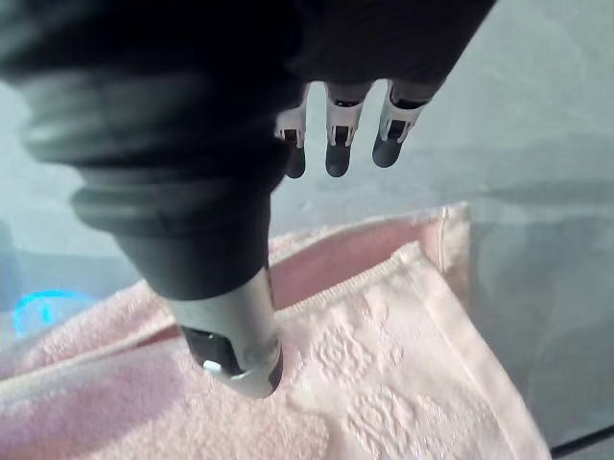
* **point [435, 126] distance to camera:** 26.2 cm
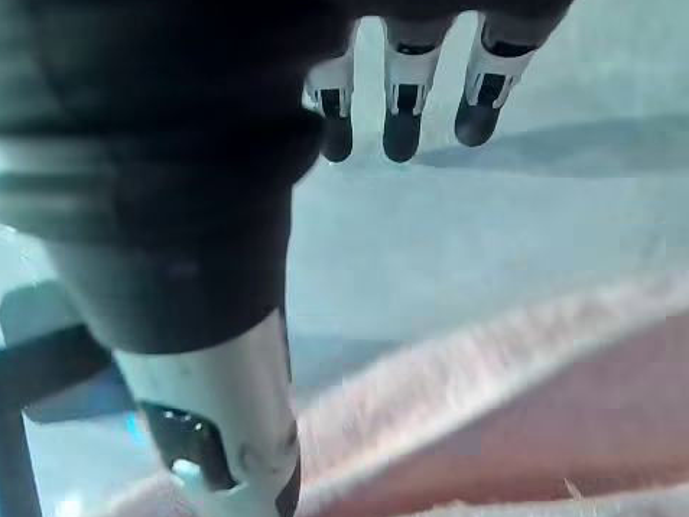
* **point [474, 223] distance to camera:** 20.9 cm
